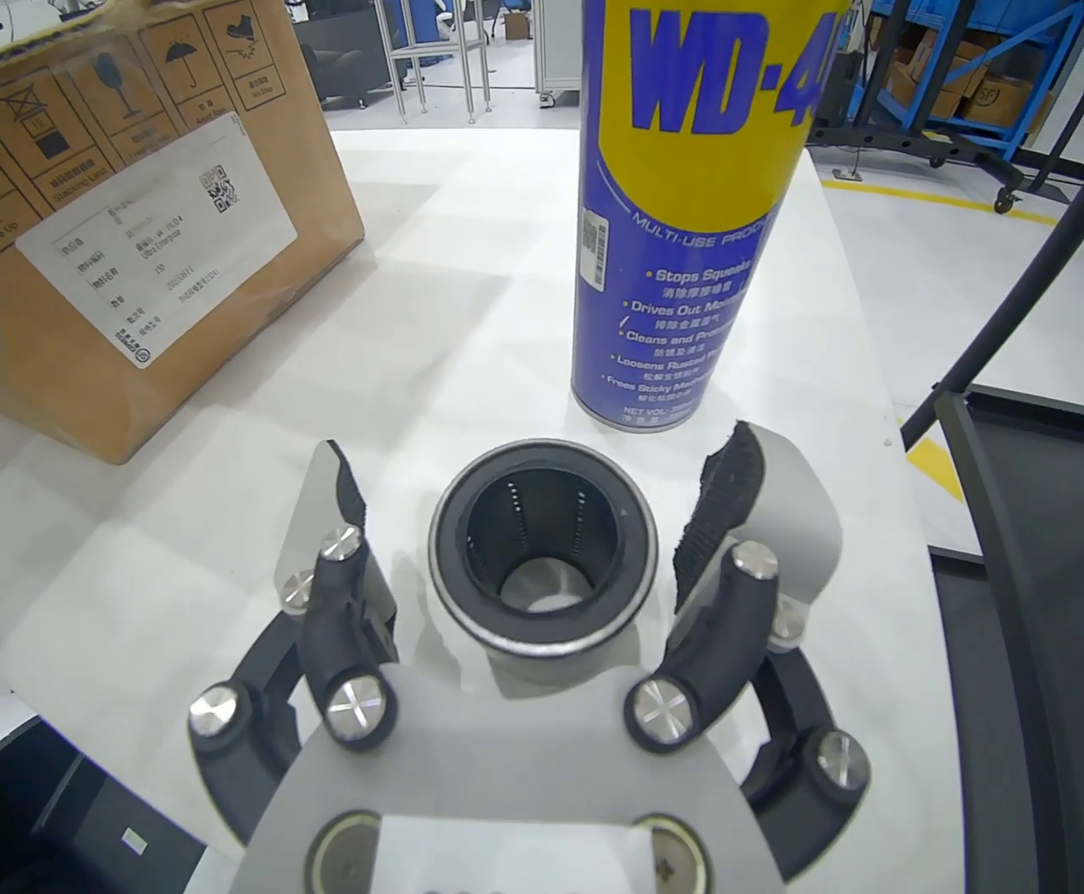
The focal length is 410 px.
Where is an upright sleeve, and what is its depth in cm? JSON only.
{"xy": [544, 552], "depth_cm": 15.4}
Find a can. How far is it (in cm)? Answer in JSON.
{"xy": [678, 252], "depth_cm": 11.8}
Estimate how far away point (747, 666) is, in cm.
6.2
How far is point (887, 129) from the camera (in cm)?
175.3
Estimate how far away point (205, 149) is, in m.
0.20
